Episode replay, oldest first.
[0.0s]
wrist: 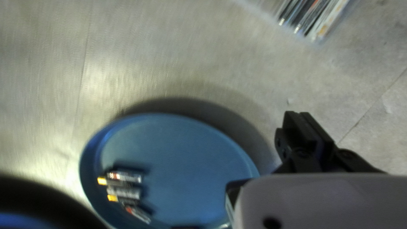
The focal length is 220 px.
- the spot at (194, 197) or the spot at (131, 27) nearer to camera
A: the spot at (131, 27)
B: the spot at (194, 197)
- A
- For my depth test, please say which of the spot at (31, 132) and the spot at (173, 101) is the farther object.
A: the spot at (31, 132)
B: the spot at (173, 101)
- A
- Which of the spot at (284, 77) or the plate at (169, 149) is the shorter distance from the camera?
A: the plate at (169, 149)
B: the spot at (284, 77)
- B
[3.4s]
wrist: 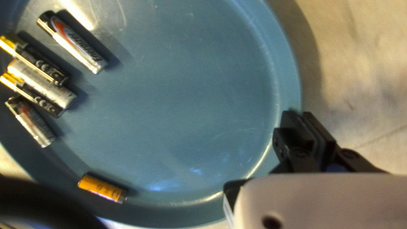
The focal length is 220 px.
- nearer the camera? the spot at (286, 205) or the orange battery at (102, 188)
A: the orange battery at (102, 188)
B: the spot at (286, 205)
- B
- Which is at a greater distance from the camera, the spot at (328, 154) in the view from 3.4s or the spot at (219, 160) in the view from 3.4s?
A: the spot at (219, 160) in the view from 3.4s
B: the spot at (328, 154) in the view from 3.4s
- A
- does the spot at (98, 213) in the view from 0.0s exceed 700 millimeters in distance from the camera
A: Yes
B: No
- B
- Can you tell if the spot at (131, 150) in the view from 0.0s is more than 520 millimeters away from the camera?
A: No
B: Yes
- A
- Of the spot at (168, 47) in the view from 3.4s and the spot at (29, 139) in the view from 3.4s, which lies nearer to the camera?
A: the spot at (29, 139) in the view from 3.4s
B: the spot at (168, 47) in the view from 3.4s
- B
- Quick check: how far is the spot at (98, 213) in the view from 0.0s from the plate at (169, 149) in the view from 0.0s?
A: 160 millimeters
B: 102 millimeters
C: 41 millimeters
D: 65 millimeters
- A
